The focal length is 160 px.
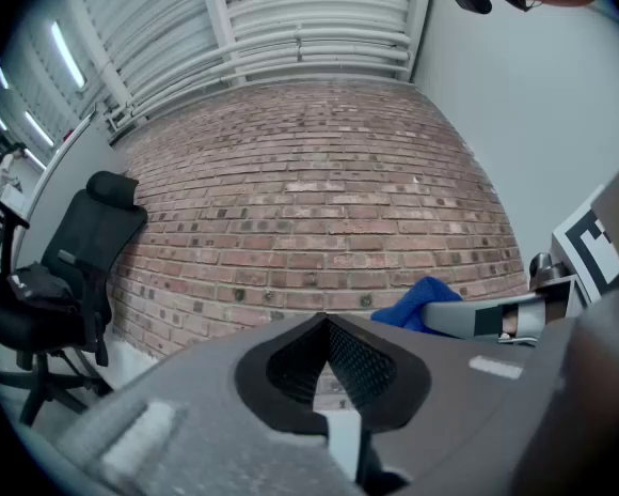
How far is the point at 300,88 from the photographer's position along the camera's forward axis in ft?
3.15

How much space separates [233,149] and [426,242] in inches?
38.55

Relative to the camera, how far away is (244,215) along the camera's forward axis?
22.56 inches

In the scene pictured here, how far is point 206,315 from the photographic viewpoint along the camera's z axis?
468mm

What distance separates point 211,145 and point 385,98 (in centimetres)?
123.0

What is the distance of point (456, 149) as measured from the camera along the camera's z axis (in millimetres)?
606

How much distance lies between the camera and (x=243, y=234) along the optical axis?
0.55 meters

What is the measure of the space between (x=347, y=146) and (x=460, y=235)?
1.998 feet

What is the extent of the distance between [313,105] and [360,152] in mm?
564

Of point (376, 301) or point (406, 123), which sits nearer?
point (376, 301)

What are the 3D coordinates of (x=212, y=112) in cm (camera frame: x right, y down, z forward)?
(-81.3, -107.0, 96.2)

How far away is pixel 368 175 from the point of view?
579 millimetres

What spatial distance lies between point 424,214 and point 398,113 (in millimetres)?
779

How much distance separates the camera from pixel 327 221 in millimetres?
529

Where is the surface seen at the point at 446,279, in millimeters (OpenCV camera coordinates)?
(440, 111, 420)

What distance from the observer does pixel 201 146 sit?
2.567 ft

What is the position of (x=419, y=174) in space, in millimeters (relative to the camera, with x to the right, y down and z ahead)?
(473, -311, 562)

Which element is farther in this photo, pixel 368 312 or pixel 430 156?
pixel 430 156

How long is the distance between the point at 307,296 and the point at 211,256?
1.195 feet

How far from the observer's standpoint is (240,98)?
997 mm

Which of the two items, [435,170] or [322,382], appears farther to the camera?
[435,170]

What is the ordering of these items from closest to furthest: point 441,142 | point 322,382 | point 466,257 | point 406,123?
1. point 322,382
2. point 466,257
3. point 441,142
4. point 406,123

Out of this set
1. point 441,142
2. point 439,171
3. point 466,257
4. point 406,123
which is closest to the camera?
point 466,257
